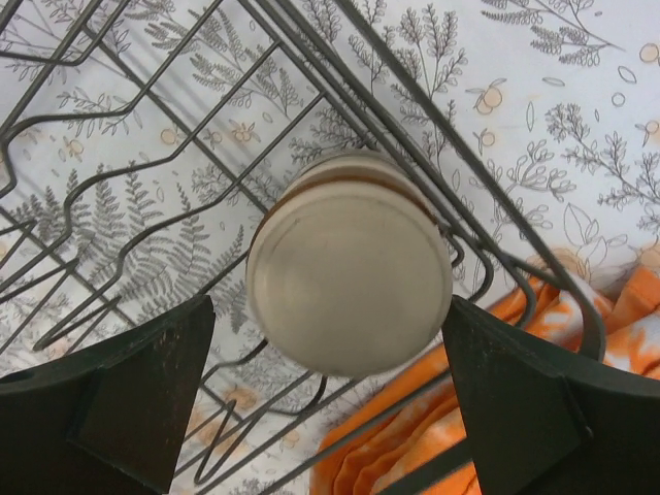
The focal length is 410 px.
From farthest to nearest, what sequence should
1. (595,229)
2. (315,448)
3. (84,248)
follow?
(315,448)
(84,248)
(595,229)

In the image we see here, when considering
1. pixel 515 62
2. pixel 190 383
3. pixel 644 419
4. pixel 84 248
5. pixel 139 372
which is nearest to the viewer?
pixel 644 419

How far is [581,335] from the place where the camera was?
0.205 meters

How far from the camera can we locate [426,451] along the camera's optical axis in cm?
21.6

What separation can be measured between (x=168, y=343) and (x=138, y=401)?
19mm

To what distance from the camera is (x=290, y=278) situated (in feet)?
0.404

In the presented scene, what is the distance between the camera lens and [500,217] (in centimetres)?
22.1

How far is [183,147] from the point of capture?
21.8 centimetres

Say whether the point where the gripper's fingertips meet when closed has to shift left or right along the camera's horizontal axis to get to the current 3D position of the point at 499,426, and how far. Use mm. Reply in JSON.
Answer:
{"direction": "right", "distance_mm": 43}

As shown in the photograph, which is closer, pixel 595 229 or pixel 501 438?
pixel 501 438

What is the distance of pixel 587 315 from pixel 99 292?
0.284 metres

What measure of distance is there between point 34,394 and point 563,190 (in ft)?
0.768

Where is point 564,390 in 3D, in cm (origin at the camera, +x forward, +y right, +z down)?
(7.1, 4.1, 2.4)

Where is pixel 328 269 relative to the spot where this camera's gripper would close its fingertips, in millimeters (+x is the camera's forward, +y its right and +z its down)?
(-29, 1, -14)

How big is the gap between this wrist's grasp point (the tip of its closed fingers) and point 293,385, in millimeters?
138

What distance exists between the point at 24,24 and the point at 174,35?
0.082m

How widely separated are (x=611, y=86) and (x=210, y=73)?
201mm

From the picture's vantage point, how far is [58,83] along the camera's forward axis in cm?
21.9

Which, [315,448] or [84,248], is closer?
[84,248]

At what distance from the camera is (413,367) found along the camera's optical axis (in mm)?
253

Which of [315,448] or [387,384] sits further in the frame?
[315,448]

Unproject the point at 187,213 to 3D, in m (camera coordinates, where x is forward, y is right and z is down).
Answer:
(0.236, -0.084, -0.022)

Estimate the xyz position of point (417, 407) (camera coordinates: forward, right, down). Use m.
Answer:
(0.249, 0.054, 0.096)

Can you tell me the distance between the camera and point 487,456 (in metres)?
0.106

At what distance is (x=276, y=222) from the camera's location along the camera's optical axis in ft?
0.396

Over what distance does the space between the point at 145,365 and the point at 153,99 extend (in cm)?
17.2

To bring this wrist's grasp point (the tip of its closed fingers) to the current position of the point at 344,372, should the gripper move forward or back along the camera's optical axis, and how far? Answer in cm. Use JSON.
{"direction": "back", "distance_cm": 1.8}
